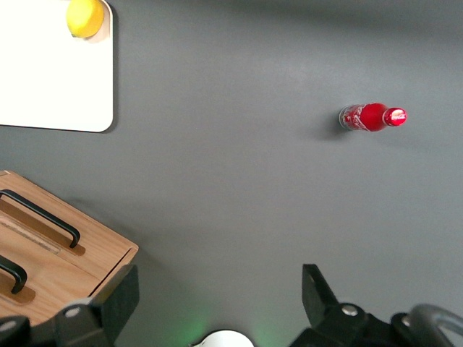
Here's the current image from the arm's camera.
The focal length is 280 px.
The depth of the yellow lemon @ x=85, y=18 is 0.511 m.
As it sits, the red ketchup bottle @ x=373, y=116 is 0.177 m tall.
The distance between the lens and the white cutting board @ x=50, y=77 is 0.570 m.
